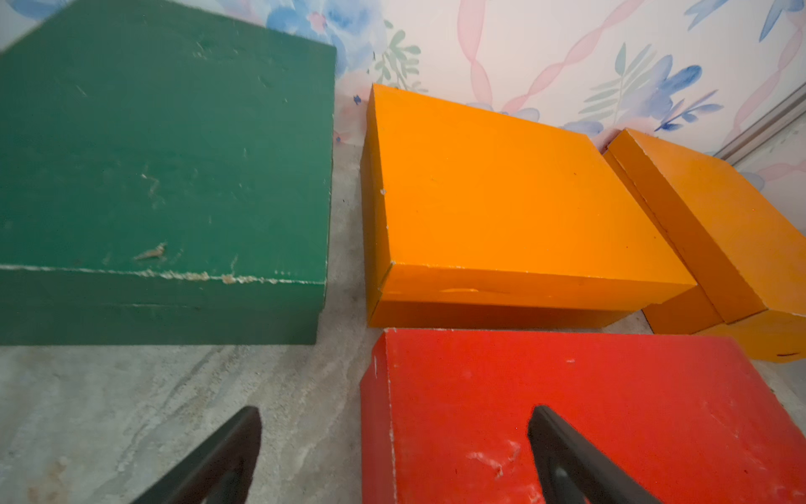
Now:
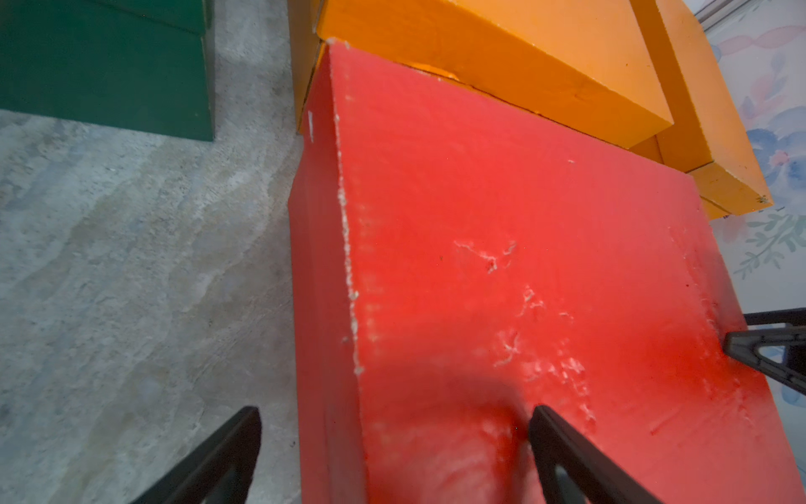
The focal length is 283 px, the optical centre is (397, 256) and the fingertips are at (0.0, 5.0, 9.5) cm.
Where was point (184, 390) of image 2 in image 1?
out of view
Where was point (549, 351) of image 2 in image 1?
out of view
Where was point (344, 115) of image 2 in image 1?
[393, 378]
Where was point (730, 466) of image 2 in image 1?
out of view
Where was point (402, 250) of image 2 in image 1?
[429, 469]
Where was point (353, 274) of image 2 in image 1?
[397, 491]
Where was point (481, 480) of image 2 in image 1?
out of view
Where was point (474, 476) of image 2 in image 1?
out of view
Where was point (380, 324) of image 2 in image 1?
out of view
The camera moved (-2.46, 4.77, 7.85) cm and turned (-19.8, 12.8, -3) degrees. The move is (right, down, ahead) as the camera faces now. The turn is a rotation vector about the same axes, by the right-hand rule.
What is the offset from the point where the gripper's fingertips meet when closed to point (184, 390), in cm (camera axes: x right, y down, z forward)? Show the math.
In image 1: out of view, so can't triangulate
Depth ≈ 14.5 cm
Right of the camera ≈ -11.0 cm
Down from the camera ≈ 6.4 cm
Offset = (right, down, depth) − fingertips = (-11.0, 6.4, 14.5) − (0.0, 5.0, 9.5) = (-11.0, 1.4, 5.0) cm
Between the fingers? no
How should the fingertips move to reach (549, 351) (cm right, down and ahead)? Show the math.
In image 1: out of view, so can't triangulate
Depth ≈ 11.2 cm
Right of the camera ≈ 6.0 cm
Down from the camera ≈ 3.5 cm
Offset = (right, down, depth) − fingertips = (6.0, 3.5, 11.2) − (0.0, 5.0, 9.5) = (6.0, -1.5, 1.7) cm
Between the fingers? no
